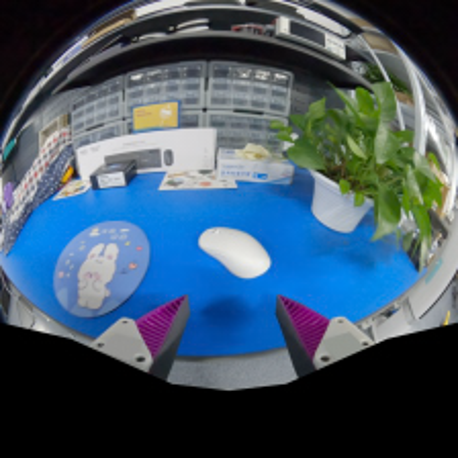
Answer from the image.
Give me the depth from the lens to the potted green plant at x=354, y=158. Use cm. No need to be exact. 25 cm
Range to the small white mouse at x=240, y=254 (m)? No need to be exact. 0.25 m
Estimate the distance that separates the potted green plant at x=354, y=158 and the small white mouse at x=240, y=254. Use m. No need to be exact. 0.27 m
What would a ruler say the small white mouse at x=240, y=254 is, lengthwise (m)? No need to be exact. 0.11 m
